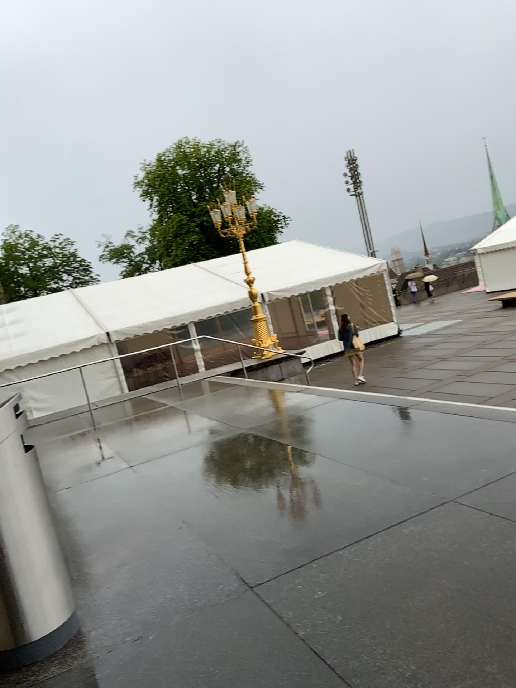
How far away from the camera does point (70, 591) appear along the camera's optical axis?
3.29 meters

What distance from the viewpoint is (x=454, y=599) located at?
8.23 ft

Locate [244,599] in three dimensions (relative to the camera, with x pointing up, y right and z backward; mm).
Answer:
(-1308, -73, -2922)

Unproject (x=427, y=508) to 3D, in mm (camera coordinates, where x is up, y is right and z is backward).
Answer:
(-1012, 1027, -3508)

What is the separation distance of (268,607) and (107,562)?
1.37 metres

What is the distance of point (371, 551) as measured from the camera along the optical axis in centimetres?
312

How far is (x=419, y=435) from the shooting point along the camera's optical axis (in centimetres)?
498

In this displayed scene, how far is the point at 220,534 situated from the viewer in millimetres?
3762

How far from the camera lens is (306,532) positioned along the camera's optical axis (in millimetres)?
3535

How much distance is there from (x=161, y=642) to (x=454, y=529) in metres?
1.64

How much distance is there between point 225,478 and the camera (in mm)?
4797

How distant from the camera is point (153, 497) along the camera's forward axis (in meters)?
4.72

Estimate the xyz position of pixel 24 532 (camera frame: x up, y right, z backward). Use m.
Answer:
(-0.91, -1.13, -2.76)

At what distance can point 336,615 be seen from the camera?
8.52 ft
